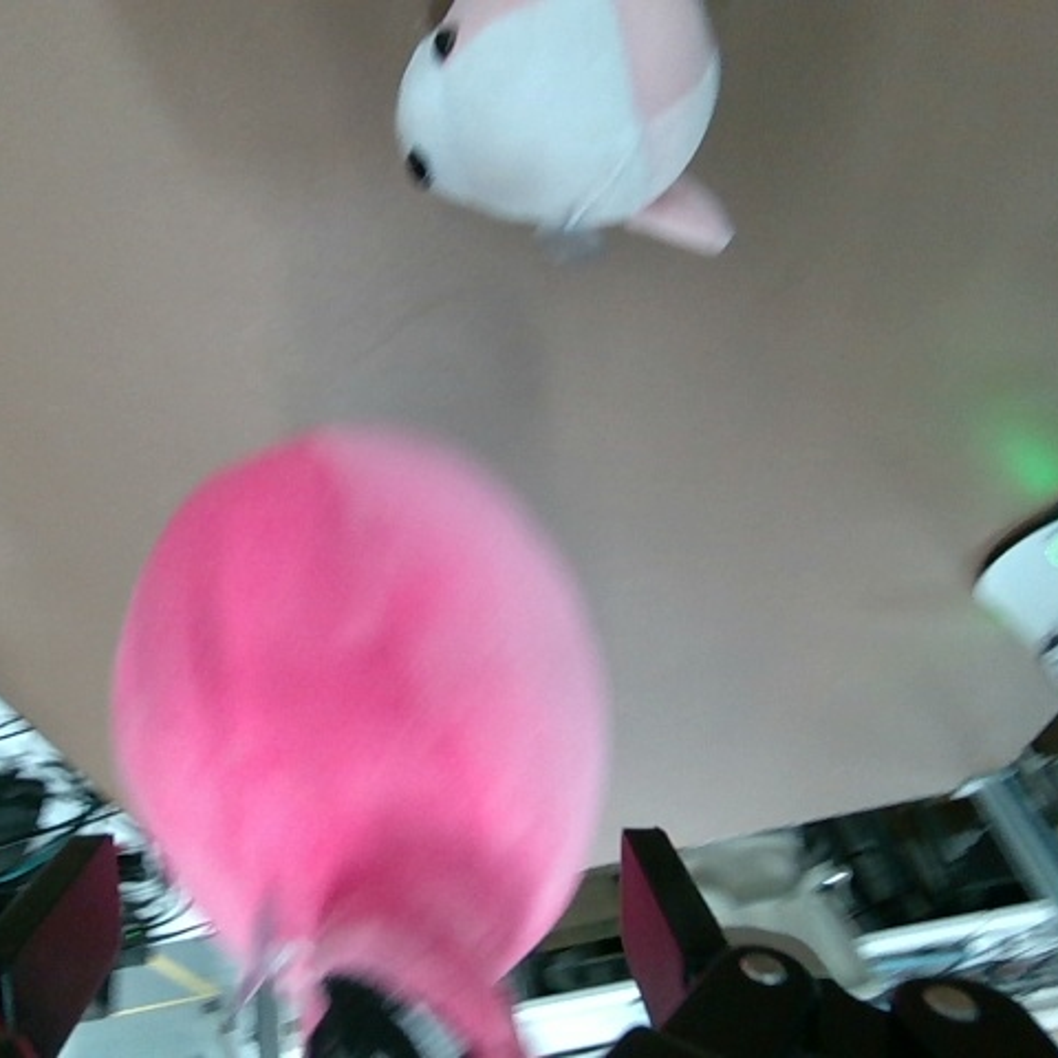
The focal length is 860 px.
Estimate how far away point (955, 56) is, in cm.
44.7
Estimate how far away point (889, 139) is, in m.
0.477
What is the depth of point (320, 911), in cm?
26.7
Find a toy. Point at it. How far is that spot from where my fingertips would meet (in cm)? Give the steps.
Where the fingertips would meet: at (370, 843), depth: about 16.4 cm
Toy: at (556, 115), depth: about 27.9 cm
Forward = object depth - fingertip depth = 27.9 - 16.4 = 11.5 cm
Right of the fingertips: about 5.4 cm
Down from the fingertips: about -19.7 cm
Total distance = sqrt(forward^2 + right^2 + down^2) = sqrt(11.5^2 + 5.4^2 + (-19.7)^2) = 23.4 cm
